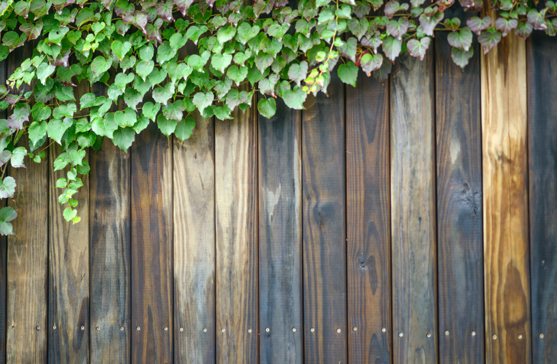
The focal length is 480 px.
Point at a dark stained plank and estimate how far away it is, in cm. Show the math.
Position in the image: (281, 236)
Opposite edges: (279, 99), (281, 362)
Apparent span = sqrt((281 - 279)**2 + (362 - 99)**2) = 263 px
True span ~ 84.8 cm
Distance = focal length * true span / apparent span = 480 * 84.8 / 263 = 154.8 cm
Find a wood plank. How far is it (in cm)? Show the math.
Position in the image: (460, 204)
Opposite edges: (457, 10), (463, 361)
Apparent span = sqrt((463 - 457)**2 + (361 - 10)**2) = 351 px
True span ~ 109.5 cm
Distance = focal length * true span / apparent span = 480 * 109.5 / 351 = 149.7 cm
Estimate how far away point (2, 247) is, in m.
1.64
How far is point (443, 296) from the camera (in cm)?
148.3
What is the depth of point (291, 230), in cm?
153.7
